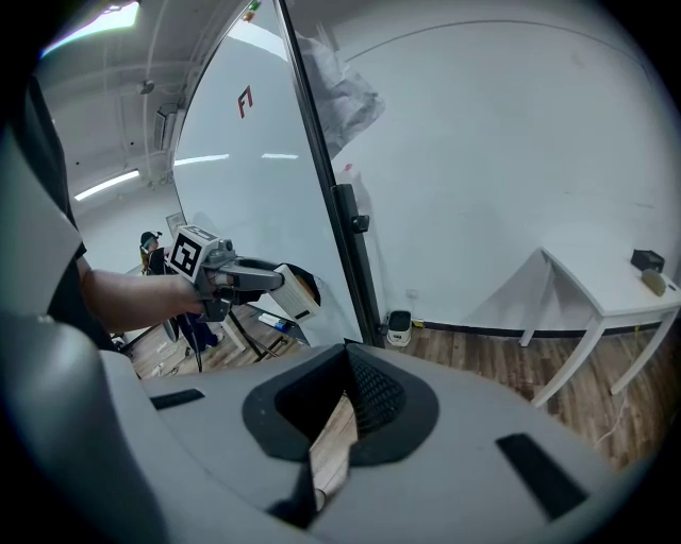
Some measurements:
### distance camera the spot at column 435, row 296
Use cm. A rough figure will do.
110cm or so.

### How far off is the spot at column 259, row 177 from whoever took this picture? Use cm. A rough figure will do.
Around 28cm.

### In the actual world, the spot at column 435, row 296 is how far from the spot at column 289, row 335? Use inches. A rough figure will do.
43in

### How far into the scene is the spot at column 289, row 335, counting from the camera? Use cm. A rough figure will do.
That's 44cm.

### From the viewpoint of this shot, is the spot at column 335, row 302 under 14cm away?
No.

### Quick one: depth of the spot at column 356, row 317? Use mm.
Roughly 306mm from the viewpoint.

